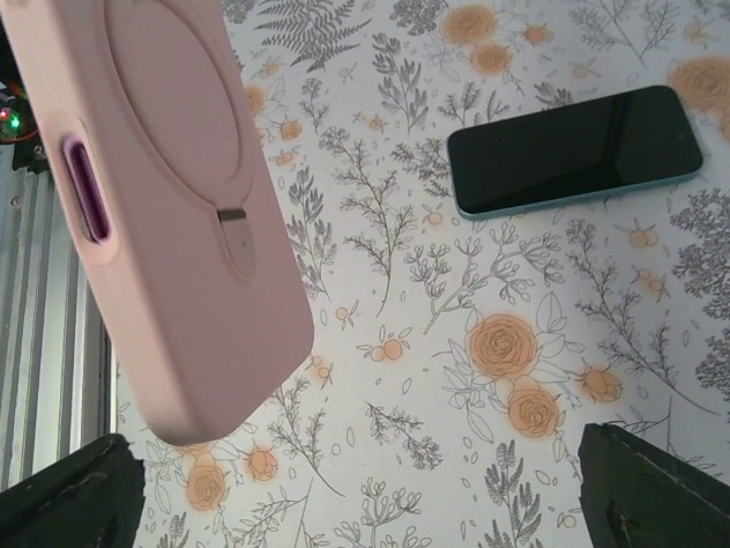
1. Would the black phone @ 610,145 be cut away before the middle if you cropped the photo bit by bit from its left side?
no
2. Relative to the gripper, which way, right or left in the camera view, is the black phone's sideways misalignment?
right
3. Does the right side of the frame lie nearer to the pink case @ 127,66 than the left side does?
no
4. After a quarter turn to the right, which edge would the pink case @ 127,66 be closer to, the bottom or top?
top
